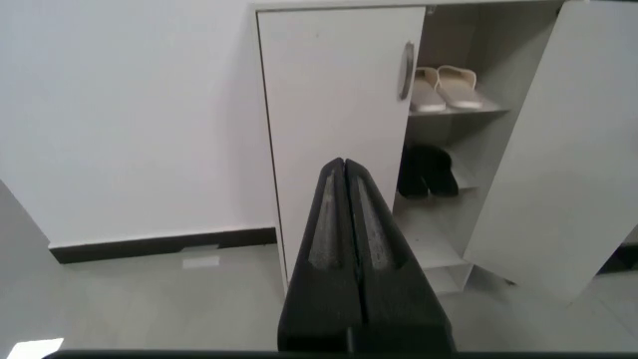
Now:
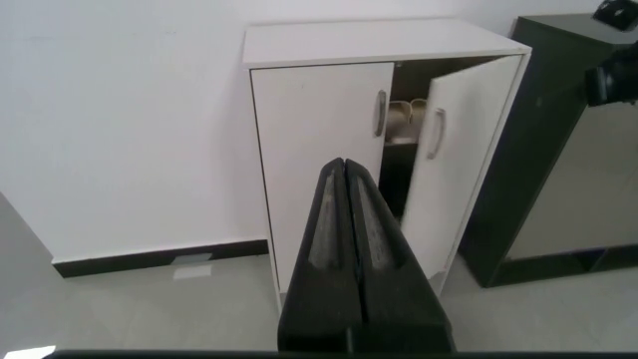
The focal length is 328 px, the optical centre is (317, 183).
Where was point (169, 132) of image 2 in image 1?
[171, 105]
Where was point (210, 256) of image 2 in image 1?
[218, 246]
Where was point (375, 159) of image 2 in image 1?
[399, 130]
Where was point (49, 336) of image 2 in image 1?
[46, 327]
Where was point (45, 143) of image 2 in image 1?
[37, 116]
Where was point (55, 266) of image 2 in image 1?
[52, 251]
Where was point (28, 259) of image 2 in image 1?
[25, 245]
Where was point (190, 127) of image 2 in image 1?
[193, 99]
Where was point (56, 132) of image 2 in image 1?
[49, 103]
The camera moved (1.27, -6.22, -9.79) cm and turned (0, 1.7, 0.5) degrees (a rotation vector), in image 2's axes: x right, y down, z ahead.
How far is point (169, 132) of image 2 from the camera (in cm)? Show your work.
Match in image 1: (171, 105)
Lens distortion: small
Without the rotation = (171, 105) rotated by (0, -1.7, -0.5) degrees = (158, 105)
Shift in y = 105 - 132 = -27 px
Pixels from centre = 105 - 183 = -78 px
Depth = (focal length * move down - pixels from centre * move ahead) / shift = (328 * (-6.22) - (-78) * (-9.79)) / (-27) = (-2040.16 - 763.62) / (-27) = -2803.78 / (-27) = 103.8 cm
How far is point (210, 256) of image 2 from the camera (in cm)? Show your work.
Match in image 1: (218, 246)
Lens distortion: small
Without the rotation = (218, 246) rotated by (0, -1.7, -0.5) degrees = (208, 248)
Shift in y = 248 - 256 = -8 px, too small to triangulate
Estimated depth: about 137.0 cm
